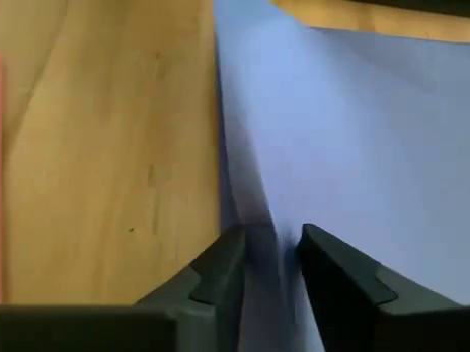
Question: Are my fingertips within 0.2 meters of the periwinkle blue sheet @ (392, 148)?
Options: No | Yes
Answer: Yes

